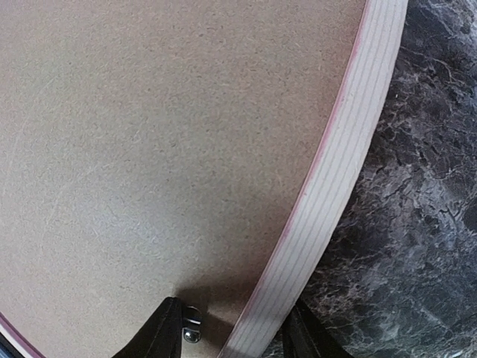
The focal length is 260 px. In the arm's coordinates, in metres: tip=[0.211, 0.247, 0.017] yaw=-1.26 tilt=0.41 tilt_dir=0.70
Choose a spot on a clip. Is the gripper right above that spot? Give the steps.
Clip: pixel (191, 333)
Going straight down, the gripper lands at: (232, 308)
Error right in the image ~ -0.017 m
Error up in the image ~ -0.013 m
Image right, in the arm's axes = (cos(yaw), sin(yaw)) = (cos(-1.26), sin(-1.26)) = (0.306, -0.952)
Image up, in the arm's axes = (-sin(yaw), cos(yaw)) = (0.952, 0.306)
Move = error right * image right + error up * image up = -0.017 * (0.306, -0.952) + (-0.013) * (0.952, 0.306) = (-0.018, 0.012) m
New position = tip + move = (0.211, 0.247) + (-0.018, 0.012) = (0.193, 0.259) m
Length of the move = sqrt((-0.018)**2 + 0.012**2) = 0.022 m
Lined up (within 0.02 m)? 0.022 >= 0.02, so no
